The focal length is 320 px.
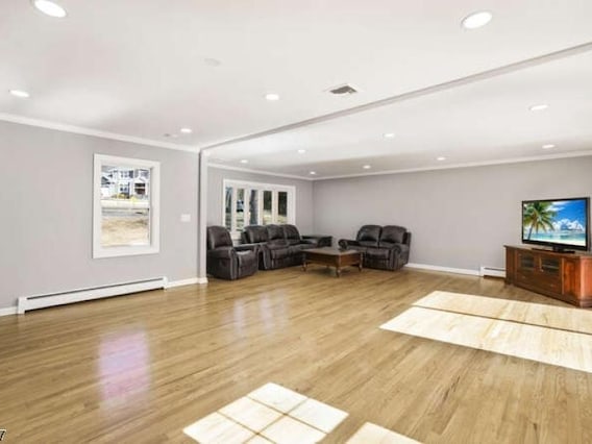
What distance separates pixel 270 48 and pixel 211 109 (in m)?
1.55

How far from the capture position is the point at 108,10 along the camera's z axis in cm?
186

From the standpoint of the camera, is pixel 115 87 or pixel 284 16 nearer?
pixel 284 16

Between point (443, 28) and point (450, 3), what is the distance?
248 mm

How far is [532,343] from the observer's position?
334cm

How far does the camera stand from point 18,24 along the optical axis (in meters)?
1.98

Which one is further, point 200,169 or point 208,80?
point 200,169

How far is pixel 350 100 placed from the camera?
132 inches

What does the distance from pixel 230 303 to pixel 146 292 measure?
1.59 meters

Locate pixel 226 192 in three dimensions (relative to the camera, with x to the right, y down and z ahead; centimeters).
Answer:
(-176, -75, 808)

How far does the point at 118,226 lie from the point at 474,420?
16.6 ft

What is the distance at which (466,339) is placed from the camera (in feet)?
11.2

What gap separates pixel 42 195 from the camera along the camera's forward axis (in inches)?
162

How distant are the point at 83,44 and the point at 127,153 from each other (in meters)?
2.94

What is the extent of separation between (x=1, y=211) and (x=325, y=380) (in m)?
4.26

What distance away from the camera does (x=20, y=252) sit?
396cm

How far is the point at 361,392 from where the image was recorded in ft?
7.65

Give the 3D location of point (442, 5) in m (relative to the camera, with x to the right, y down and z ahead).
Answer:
(0.82, -1.21, 1.84)

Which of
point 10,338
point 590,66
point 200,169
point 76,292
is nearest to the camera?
point 590,66

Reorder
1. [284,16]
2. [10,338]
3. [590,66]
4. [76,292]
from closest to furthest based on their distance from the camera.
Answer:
[284,16] < [590,66] < [10,338] < [76,292]

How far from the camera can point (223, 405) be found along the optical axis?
2.12m

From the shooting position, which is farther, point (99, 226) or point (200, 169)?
point (200, 169)

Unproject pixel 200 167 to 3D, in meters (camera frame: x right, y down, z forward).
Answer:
(-1.76, -1.01, 5.88)
